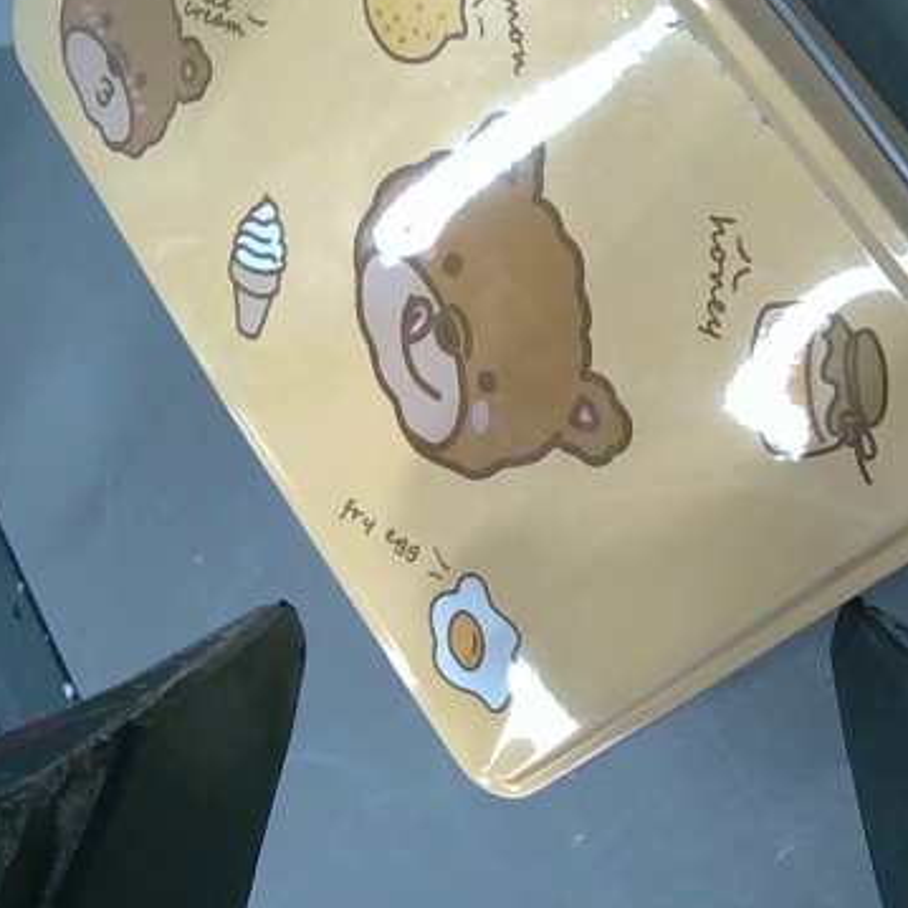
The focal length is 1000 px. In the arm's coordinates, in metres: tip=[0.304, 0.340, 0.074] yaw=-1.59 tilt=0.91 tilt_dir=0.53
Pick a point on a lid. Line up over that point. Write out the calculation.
Lid: at (600, 345)
Going straight down, the gripper lands at: (581, 622)
Gap right in the image ~ 0.005 m
Gap up in the image ~ 0.042 m
Image right, in the arm's axes = (cos(yaw), sin(yaw)) = (cos(-1.59), sin(-1.59)) = (-0.019, -1.000)
Image up, in the arm's axes = (-sin(yaw), cos(yaw)) = (1.000, -0.019)
Move = gap right * image right + gap up * image up = 0.005 * (-0.019, -1.000) + 0.042 * (1.000, -0.019) = (0.042, -0.006) m
Goal = tip + move = (0.304, 0.340) + (0.042, -0.006) = (0.346, 0.334) m
Length of the move = sqrt(0.042**2 + (-0.006)**2) = 0.042 m
Already lined up (within 0.02 m)? 0.042 >= 0.02, so no
